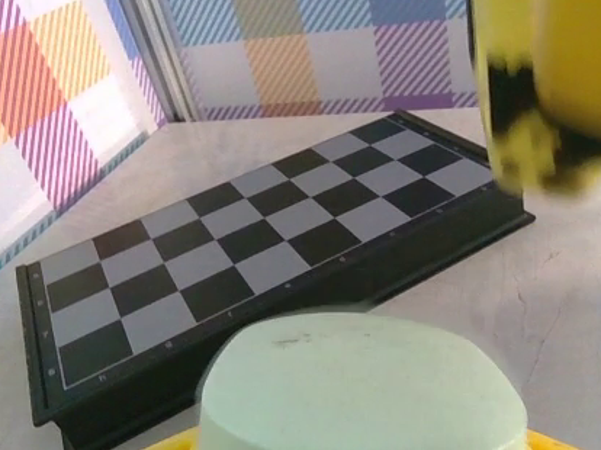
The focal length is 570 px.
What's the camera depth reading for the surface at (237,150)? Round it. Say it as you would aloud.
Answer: twenty-six inches
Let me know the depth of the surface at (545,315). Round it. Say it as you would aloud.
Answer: thirteen inches
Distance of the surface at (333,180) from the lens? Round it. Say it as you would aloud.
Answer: eighteen inches
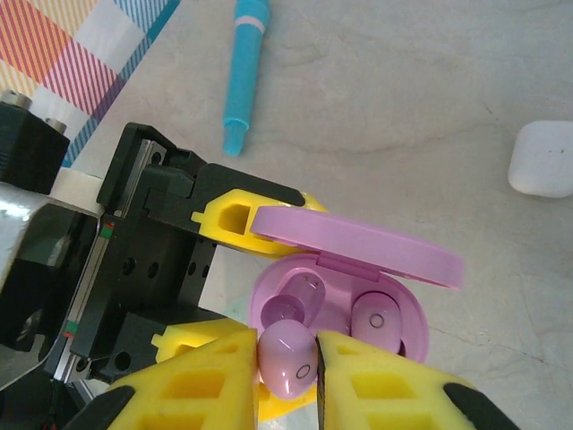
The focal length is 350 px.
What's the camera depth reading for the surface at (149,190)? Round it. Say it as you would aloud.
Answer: five inches
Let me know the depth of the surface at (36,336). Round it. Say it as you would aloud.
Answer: four inches
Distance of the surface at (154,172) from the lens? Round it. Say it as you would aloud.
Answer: five inches
